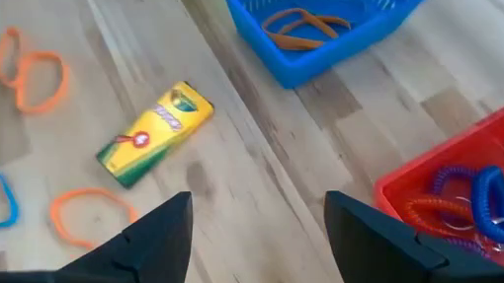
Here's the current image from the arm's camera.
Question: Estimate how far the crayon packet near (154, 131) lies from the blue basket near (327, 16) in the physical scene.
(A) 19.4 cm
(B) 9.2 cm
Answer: A

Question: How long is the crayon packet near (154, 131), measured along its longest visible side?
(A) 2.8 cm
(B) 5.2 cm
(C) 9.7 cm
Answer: C

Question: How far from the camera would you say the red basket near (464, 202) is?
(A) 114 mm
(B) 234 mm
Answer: B

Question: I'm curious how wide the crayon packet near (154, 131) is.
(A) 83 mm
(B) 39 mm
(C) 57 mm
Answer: B

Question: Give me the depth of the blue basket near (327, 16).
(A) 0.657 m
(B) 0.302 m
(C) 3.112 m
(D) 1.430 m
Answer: B

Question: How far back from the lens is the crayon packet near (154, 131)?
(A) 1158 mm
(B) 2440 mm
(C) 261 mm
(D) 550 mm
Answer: C

